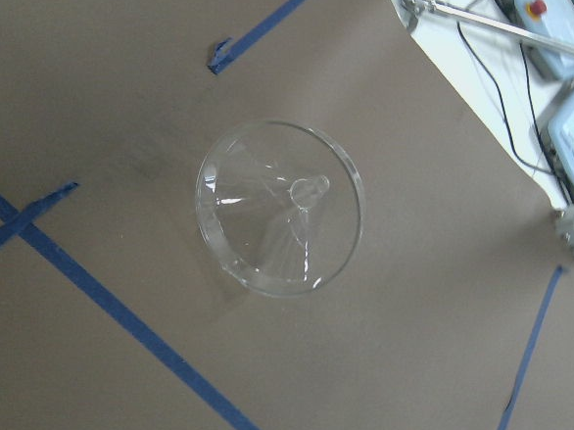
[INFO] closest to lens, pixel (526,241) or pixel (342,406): pixel (342,406)
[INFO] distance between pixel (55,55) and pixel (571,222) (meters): 0.524
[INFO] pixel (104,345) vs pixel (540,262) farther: pixel (540,262)
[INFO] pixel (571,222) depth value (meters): 0.501
